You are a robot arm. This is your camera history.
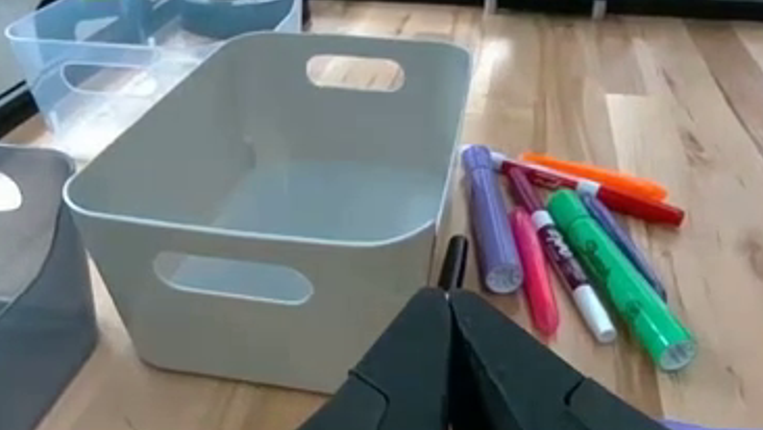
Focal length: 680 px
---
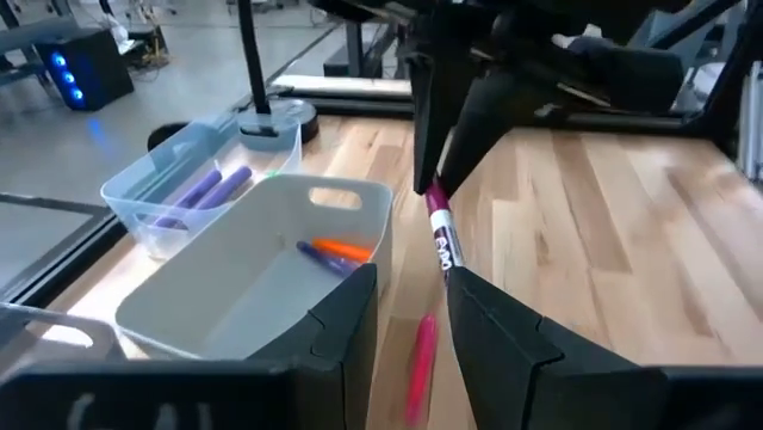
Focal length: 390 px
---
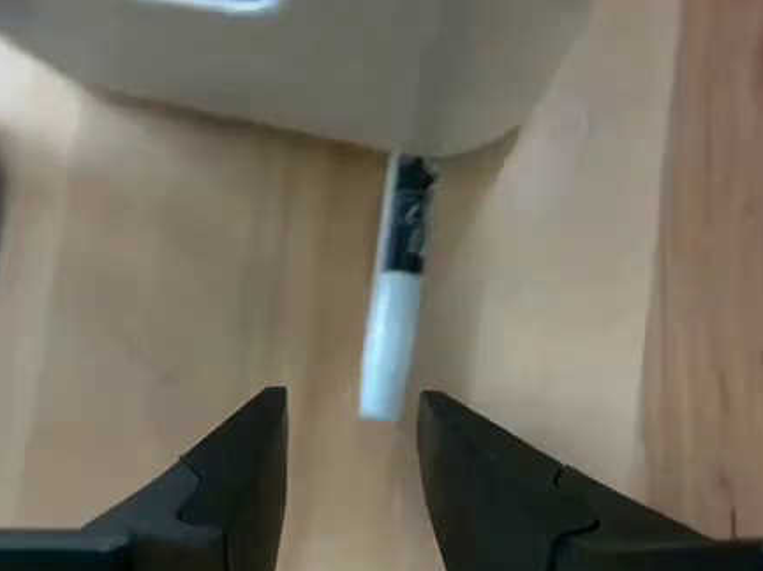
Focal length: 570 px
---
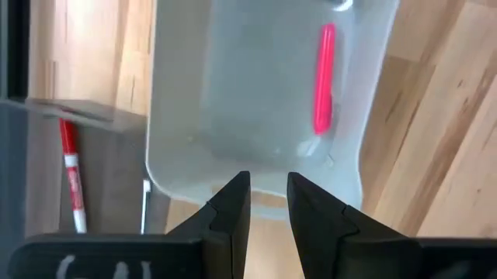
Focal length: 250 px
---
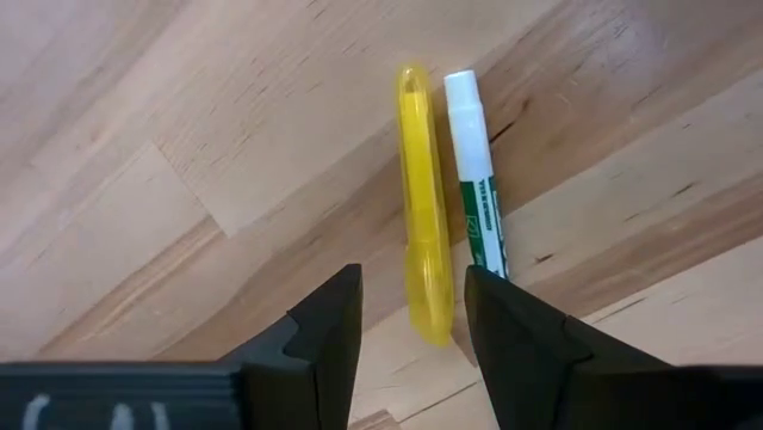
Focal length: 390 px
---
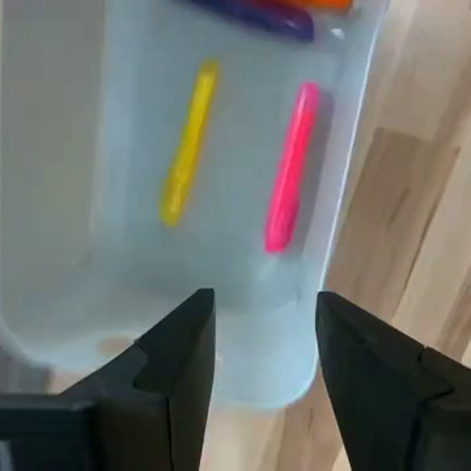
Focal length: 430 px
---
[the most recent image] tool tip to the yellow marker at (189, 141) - 13.7cm
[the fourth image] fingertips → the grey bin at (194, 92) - 13.4cm
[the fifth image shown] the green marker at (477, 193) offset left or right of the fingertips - Right by 1.7cm
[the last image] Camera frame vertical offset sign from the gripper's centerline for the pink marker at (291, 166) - Up
